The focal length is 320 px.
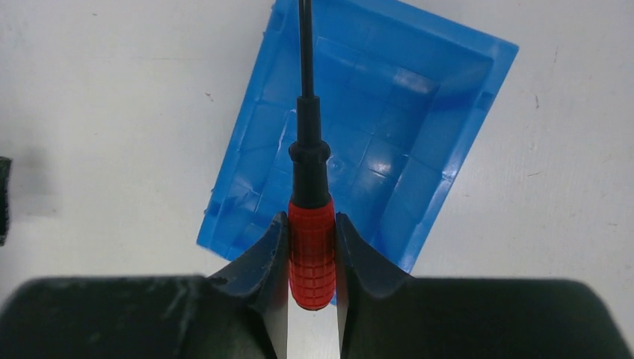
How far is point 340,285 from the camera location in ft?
0.387

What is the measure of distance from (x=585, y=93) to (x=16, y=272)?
66.3cm

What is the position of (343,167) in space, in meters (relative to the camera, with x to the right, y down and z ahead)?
(0.027, -0.015, 0.333)

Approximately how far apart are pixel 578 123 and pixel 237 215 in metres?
0.325

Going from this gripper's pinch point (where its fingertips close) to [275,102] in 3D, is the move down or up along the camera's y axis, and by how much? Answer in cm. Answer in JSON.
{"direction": "up", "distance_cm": 8.2}

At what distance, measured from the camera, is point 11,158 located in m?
0.383

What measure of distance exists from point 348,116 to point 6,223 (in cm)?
40.0

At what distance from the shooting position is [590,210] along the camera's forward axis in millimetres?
309

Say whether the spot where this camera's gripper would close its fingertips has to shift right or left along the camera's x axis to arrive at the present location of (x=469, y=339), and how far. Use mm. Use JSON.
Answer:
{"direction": "right", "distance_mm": 16}

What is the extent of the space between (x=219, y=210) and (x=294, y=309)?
7.09 inches

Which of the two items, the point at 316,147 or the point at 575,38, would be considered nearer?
the point at 316,147

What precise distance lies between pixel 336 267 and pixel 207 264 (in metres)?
0.271

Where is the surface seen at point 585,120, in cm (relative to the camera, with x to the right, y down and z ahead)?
(25.0, -5.8, 29.7)

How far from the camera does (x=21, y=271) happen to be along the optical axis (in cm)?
39.9

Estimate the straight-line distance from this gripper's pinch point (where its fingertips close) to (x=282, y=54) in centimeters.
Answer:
13.3

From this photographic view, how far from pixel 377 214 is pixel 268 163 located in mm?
124

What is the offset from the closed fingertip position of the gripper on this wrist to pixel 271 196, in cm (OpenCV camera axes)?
(-4.8, -0.3, 19.0)

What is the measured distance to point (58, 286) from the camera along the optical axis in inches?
1.37

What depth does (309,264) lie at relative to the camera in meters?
0.135

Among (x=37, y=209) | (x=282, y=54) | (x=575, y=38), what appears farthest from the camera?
(x=37, y=209)

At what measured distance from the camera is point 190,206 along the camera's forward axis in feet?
1.183

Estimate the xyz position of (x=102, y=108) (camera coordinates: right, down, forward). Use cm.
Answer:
(-24.0, -8.2, 35.6)

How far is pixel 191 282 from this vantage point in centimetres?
4.1

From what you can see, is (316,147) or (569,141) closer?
(316,147)

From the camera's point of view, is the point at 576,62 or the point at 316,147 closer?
the point at 316,147

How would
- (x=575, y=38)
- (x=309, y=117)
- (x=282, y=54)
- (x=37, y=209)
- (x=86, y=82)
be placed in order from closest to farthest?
1. (x=309, y=117)
2. (x=282, y=54)
3. (x=575, y=38)
4. (x=86, y=82)
5. (x=37, y=209)

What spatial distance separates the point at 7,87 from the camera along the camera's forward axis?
369mm
